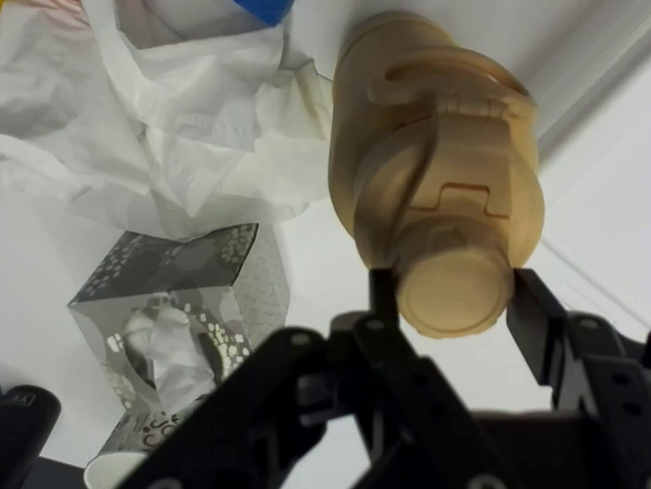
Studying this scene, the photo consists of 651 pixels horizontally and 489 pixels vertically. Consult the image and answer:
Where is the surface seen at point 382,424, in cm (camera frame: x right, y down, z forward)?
(1.2, 3.7, 10.2)

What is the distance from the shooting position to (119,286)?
33.9cm

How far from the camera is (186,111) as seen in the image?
35.4cm

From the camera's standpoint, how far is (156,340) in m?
0.340

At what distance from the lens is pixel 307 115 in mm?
369

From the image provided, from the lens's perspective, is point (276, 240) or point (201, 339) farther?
point (276, 240)

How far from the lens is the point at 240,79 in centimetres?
33.4

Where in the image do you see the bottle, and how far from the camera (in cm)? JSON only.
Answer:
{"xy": [359, 136], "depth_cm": 19.6}

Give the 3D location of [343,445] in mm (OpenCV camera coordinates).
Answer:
(22, 239, 593)

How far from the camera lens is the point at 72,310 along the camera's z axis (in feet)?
1.097

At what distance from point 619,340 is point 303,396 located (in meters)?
0.077

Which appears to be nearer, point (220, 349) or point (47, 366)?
point (220, 349)

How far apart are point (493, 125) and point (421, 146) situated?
0.080 ft

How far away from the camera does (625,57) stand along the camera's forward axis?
0.886 ft

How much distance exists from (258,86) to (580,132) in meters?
0.202

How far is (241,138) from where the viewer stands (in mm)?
344

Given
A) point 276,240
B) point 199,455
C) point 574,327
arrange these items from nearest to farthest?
point 199,455 → point 574,327 → point 276,240

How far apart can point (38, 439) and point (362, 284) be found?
14.35 inches
